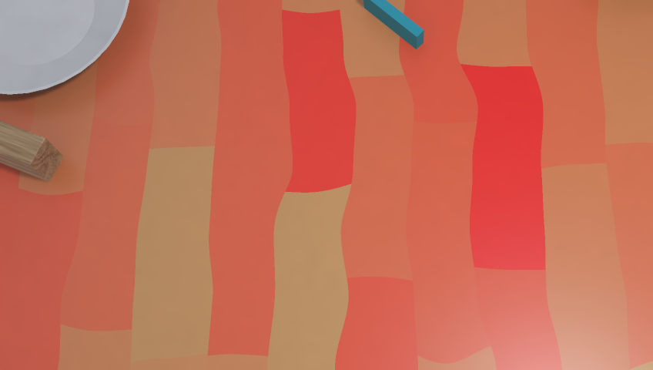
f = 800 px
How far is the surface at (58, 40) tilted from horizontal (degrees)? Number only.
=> 0
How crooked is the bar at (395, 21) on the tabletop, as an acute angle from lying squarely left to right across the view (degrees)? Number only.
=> 45
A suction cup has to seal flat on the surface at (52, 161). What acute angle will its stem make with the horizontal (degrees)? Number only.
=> 0
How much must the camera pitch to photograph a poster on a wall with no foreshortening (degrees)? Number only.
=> 69
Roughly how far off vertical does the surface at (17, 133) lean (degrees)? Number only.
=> 90
